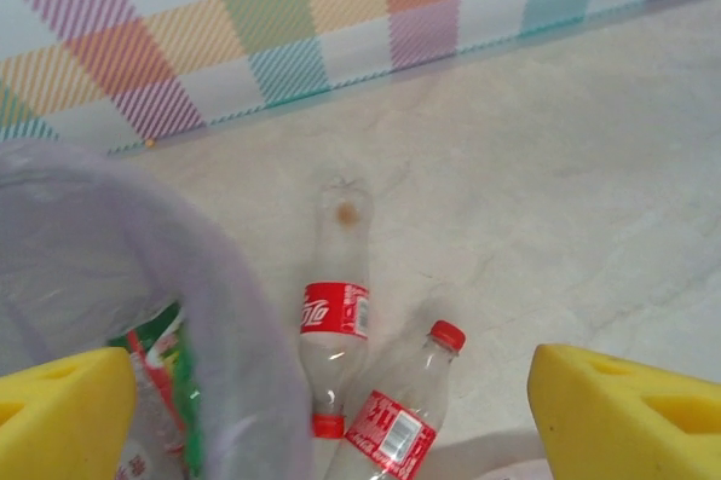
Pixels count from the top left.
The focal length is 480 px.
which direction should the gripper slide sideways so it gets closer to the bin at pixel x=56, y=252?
left

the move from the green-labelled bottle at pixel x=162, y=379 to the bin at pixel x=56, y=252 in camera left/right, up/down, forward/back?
6.2 cm left, 9.6 cm up, 2.8 cm back

